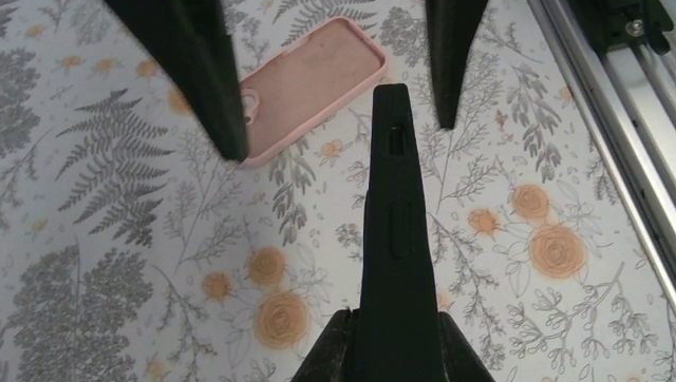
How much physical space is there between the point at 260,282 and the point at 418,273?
277 mm

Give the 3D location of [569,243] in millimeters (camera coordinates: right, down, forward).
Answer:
(168, 38, 318)

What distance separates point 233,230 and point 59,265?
13.8 cm

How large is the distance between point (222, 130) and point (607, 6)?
364 mm

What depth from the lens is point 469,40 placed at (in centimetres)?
14.5

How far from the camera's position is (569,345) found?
295 millimetres

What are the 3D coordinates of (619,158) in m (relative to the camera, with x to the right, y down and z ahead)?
(0.219, -0.025, 0.334)

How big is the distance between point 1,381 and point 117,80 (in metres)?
0.252

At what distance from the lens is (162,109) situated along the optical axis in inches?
16.34

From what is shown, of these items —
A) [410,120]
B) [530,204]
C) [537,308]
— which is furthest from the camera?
[530,204]

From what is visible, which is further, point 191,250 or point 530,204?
point 191,250

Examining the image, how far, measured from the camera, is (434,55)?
0.158 metres

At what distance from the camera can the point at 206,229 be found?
367 mm

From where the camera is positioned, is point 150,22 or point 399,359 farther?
point 150,22

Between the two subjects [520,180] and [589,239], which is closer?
[589,239]

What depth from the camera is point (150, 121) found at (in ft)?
1.352

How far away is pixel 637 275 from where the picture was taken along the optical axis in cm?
30.2

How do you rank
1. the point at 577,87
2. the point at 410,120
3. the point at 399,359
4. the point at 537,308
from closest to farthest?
the point at 399,359 → the point at 410,120 → the point at 537,308 → the point at 577,87

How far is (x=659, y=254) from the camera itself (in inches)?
12.01

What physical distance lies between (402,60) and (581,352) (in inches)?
10.52

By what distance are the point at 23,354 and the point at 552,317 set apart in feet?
1.234

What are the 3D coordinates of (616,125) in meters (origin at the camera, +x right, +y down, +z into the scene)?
(0.222, -0.053, 0.342)

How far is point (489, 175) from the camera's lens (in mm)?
346
